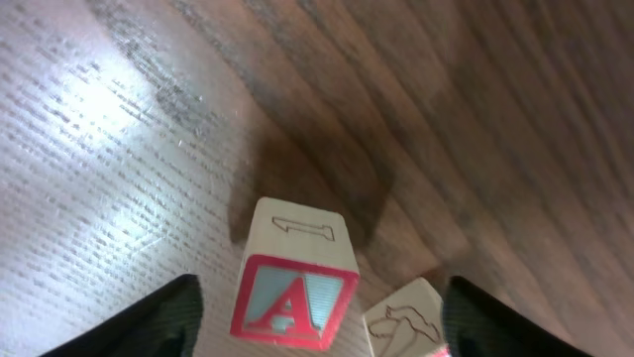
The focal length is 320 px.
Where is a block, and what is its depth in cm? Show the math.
Position in the image: (298, 281)
Edge pixels: (242, 265), (354, 290)
Size in pixels = √((354 − 242)² + (290 − 265)²) = 115 px
Physical size ≈ 3.0 cm
Depth = focal length × physical size ÷ size in pixels = 320 × 3.0 ÷ 115 = 8.3 cm
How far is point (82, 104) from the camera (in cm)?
8.9
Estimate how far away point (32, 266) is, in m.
0.11
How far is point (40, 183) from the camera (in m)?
0.10
